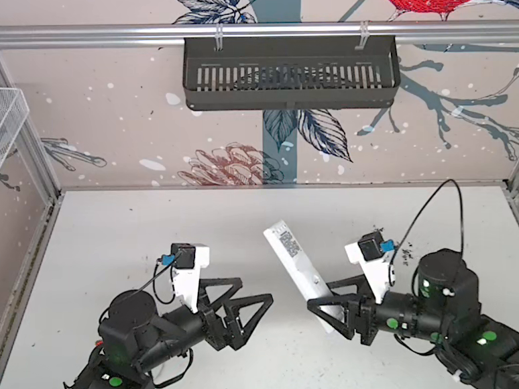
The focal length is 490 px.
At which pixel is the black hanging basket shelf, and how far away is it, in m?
(220, 74), 0.977 m
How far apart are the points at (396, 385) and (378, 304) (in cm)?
31.0
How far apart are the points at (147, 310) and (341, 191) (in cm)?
81.1
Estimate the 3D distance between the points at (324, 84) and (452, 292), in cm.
65.6
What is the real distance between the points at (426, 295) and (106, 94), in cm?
83.2
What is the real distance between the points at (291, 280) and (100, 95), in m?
0.671
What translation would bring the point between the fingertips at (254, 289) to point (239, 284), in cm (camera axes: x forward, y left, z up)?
4.4, 2.4, 0.3
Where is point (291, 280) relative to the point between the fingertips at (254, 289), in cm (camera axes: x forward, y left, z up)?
-0.6, -5.5, 1.5
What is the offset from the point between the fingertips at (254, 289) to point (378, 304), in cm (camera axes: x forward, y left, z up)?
-6.0, -17.2, -1.4
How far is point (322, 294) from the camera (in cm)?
73.4
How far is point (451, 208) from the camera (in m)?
1.204
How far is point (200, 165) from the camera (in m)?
1.257
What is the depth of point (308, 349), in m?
0.960
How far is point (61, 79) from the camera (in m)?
1.062
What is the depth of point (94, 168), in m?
1.261
